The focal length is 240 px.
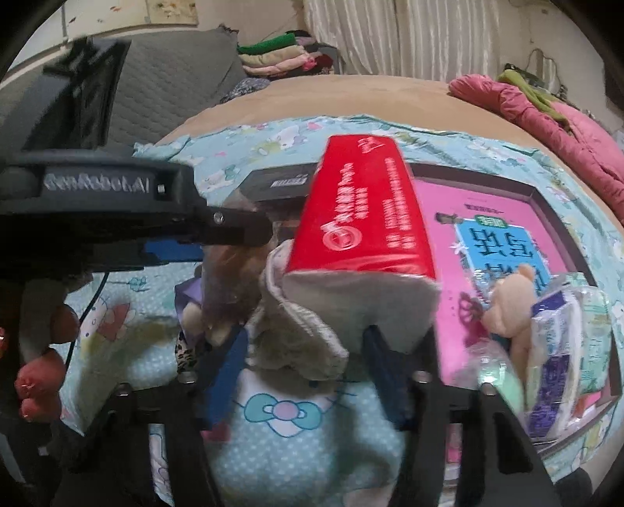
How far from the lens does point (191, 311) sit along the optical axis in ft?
0.48

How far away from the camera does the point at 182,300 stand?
158 millimetres

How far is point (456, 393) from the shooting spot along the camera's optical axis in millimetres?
66

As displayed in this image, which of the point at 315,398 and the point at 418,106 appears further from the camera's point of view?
the point at 418,106

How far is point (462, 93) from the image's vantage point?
2.270ft

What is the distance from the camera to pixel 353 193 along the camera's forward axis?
0.446 feet

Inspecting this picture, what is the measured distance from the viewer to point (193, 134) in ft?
1.92

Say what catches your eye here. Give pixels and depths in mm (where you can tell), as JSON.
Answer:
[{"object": "pale lace-edged cloth", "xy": [300, 335]}, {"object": "dark tray", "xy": [538, 195]}, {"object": "small tan bear", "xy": [511, 308], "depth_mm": 110}]

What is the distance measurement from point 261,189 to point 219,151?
13.38 inches

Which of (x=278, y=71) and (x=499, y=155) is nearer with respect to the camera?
(x=499, y=155)

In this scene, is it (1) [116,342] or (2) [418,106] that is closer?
(1) [116,342]

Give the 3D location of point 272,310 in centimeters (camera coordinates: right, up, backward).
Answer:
(-1.8, -2.2, -11.8)

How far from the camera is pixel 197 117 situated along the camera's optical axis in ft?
2.55

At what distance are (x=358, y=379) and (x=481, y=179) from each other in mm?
288

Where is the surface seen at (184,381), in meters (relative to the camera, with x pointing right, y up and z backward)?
(-0.044, -0.041, -0.071)

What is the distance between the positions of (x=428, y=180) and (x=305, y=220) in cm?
21.6

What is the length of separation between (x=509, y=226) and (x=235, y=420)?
33.4 centimetres

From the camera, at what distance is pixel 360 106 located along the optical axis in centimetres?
56.9
